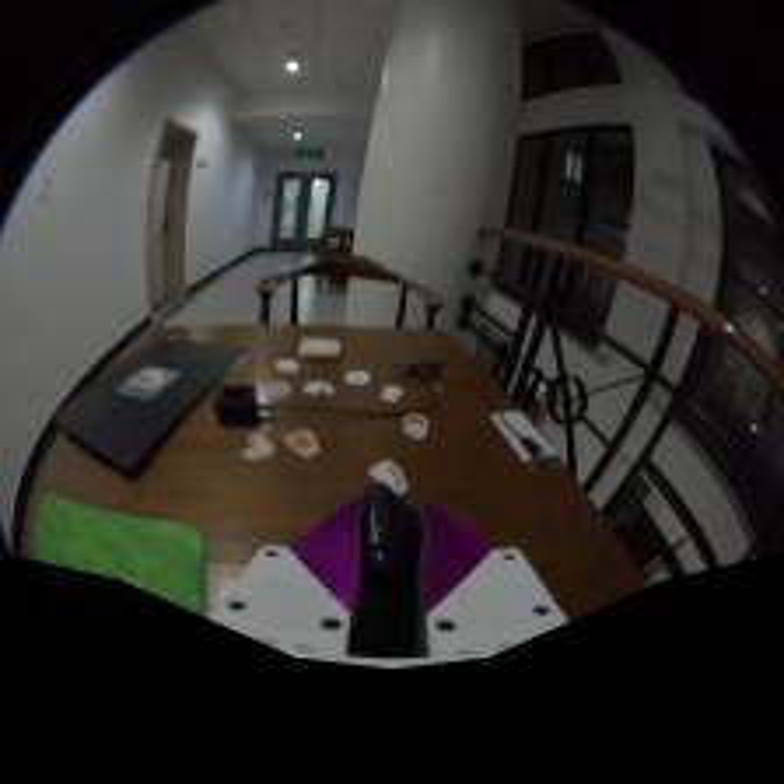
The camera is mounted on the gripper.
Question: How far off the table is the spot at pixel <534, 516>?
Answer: It's 0.0 cm up.

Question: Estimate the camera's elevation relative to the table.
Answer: It's 23.0 cm up.

